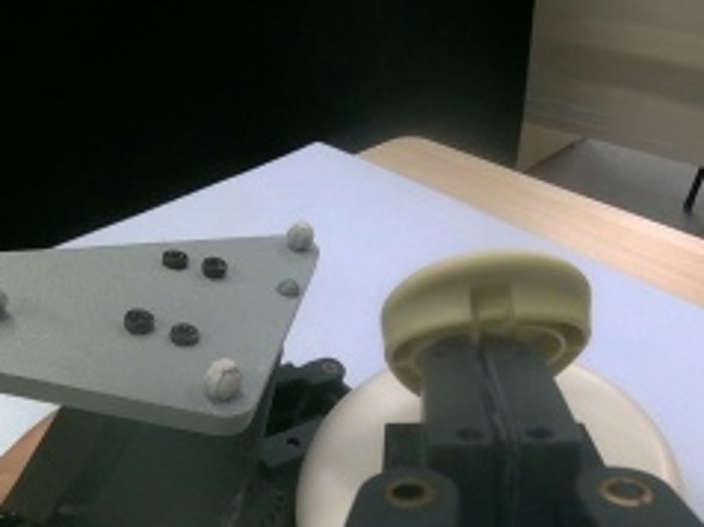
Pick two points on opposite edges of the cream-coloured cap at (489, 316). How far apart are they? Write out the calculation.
Physical size ≈ 3.4 cm
Opposite edges: (381, 333), (589, 302)
Apparent size = √((589 − 381)² + (333 − 302)²) = 210 px
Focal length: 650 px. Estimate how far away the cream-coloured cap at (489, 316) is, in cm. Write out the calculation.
Distance from the camera = focal length × physical size ÷ apparent size = 650 × 3.4 ÷ 210 = 10.5 cm
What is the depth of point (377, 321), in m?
0.357
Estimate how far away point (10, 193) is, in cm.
70.9
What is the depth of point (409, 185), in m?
0.482
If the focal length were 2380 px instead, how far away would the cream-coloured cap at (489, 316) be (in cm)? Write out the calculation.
Distance from the camera = focal length × physical size ÷ apparent size = 2380 × 3.4 ÷ 210 = 38.5 cm
